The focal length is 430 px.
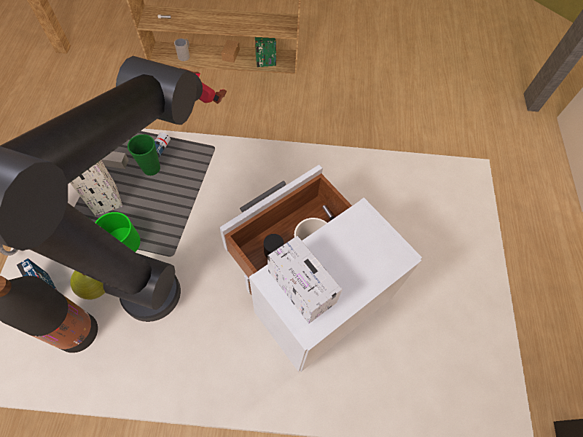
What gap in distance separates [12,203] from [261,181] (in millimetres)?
746

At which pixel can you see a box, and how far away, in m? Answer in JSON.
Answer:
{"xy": [303, 279], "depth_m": 0.696}

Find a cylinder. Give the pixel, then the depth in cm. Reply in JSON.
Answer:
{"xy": [272, 243], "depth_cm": 87.4}

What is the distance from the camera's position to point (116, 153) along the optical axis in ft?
3.697

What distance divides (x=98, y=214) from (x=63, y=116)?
1.836ft

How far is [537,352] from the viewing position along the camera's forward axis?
1749 millimetres

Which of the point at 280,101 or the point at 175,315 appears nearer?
the point at 175,315

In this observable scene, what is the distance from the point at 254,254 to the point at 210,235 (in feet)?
0.645

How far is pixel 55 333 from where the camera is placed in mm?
799

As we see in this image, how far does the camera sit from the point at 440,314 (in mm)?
986

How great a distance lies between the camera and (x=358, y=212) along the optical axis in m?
0.843

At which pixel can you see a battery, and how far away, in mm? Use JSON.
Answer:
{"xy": [161, 143], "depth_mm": 1148}

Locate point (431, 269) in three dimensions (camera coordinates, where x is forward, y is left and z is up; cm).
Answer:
(103.8, -33.8, -12.2)

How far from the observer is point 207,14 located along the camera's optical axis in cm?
228.4

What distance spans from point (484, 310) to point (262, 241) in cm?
53.9

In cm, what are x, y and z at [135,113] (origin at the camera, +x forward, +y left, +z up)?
(65.4, 23.7, 16.0)

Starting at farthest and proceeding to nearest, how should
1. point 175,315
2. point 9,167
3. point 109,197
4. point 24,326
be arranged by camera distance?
point 109,197 > point 175,315 > point 24,326 > point 9,167

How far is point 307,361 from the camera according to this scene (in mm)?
835

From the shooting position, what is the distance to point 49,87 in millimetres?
2324

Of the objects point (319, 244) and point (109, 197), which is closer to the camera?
point (319, 244)

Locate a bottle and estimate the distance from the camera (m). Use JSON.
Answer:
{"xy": [45, 314], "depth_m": 0.737}
